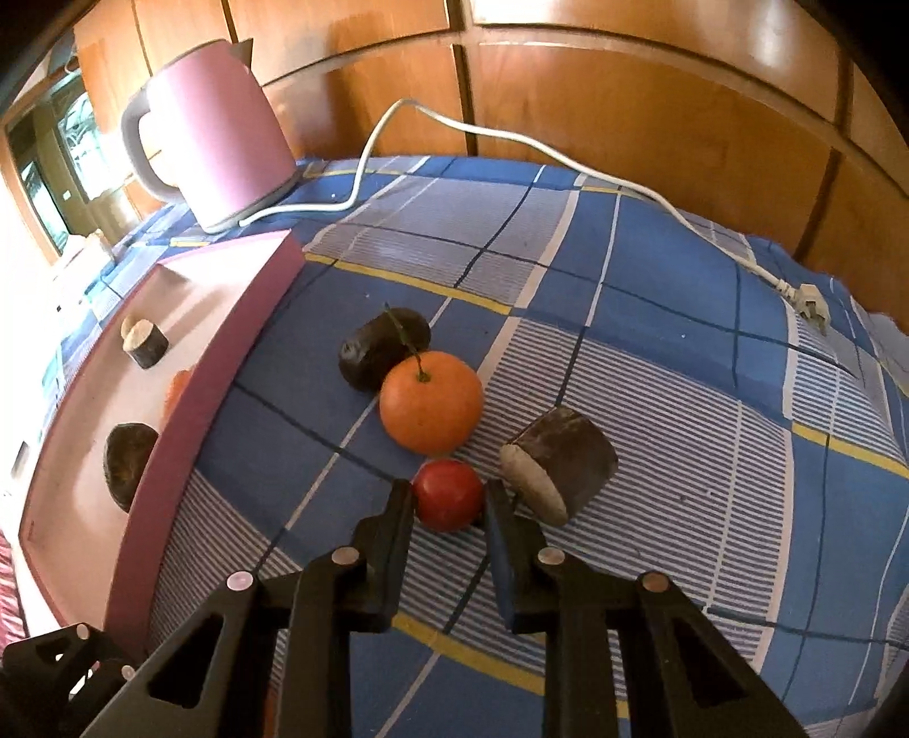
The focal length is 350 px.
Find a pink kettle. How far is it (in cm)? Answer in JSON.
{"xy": [222, 139], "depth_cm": 23.2}
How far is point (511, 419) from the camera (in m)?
0.147
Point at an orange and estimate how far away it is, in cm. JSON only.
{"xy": [430, 416], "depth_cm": 12.2}
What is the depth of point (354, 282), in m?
0.209
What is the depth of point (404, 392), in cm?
12.4
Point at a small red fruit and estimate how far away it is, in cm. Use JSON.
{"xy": [446, 485], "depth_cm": 11.2}
